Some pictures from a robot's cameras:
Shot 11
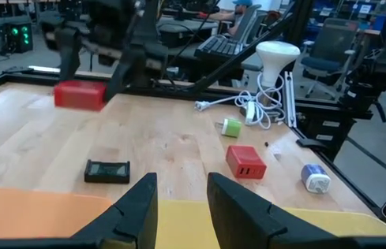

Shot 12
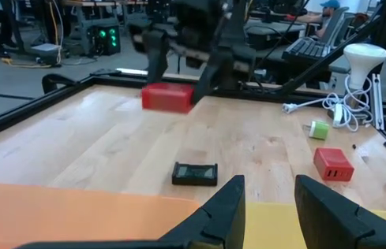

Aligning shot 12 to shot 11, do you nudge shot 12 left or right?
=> left
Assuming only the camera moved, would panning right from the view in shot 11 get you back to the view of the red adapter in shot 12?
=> no
